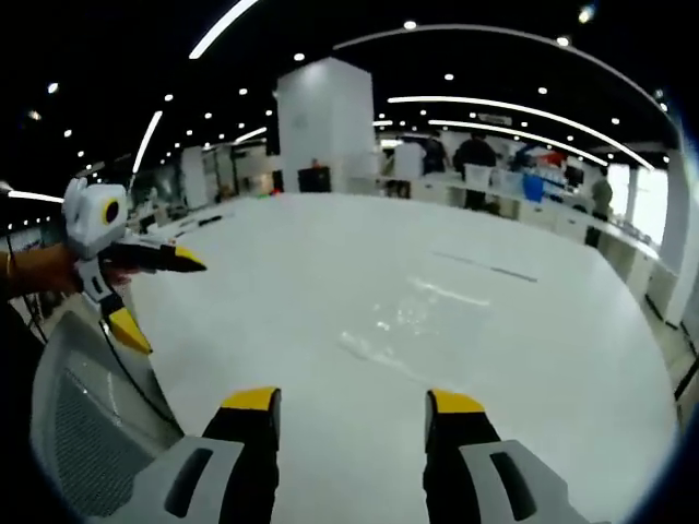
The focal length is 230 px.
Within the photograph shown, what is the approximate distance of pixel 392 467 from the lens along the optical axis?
14.8 centimetres

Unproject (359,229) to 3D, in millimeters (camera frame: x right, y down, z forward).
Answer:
(28, -148, 703)

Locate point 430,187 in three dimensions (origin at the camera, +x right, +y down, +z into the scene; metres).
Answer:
(0.796, -0.900, 2.081)

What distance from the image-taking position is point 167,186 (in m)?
3.638

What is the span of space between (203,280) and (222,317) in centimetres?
18.0

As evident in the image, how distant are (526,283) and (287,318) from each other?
0.482 metres

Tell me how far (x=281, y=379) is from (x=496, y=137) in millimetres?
5759

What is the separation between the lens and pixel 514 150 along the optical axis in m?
3.585

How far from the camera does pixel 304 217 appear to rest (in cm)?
87.0

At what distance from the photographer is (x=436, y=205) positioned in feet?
3.410

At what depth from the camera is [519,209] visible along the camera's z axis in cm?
174.0

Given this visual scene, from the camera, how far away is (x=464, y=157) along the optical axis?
2.208 m

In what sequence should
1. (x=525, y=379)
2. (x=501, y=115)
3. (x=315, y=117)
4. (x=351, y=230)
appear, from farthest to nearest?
(x=501, y=115), (x=315, y=117), (x=351, y=230), (x=525, y=379)

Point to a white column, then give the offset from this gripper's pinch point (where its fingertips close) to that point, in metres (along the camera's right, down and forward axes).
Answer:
(321, 126), offset (-0.337, -1.764, 2.064)

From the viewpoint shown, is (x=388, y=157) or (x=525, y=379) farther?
(x=388, y=157)

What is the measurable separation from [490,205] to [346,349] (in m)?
4.071

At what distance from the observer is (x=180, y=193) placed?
392.4 cm

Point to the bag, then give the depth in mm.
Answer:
[416,318], 330 mm

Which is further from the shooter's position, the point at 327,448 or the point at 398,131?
the point at 398,131
